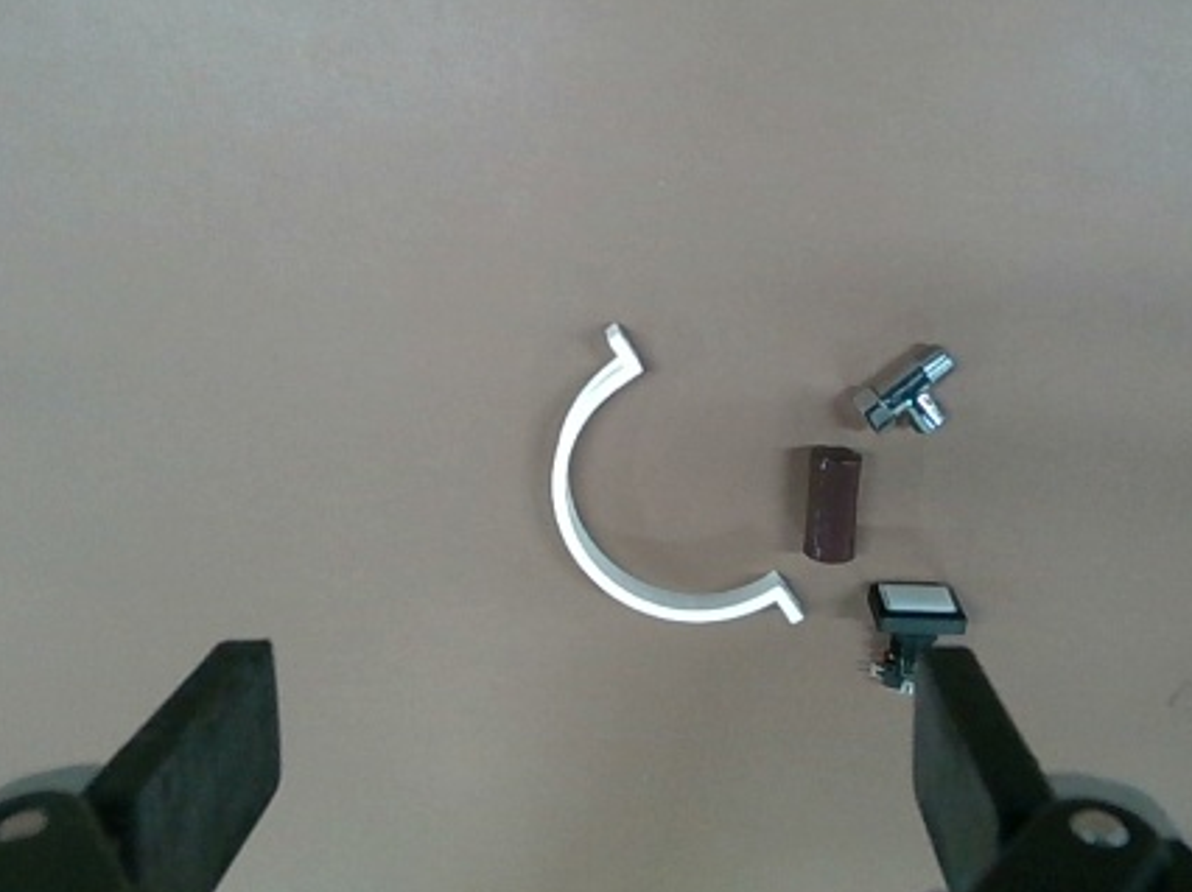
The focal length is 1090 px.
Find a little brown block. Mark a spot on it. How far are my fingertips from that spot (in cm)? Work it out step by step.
Where the fingertips would meet: at (595, 706), depth ≈ 16.4 cm
Little brown block: at (829, 501), depth ≈ 60.8 cm
Forward = object depth - fingertip depth = 60.8 - 16.4 = 44.4 cm
Right of the fingertips ≈ 10.3 cm
Down from the fingertips ≈ 5.3 cm
Distance = √(forward² + right² + down²) = √(44.4² + 10.3² + 5.3²) = 45.9 cm
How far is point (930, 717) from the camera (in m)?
0.142
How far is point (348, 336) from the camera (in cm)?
61.0
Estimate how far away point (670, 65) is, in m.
0.591
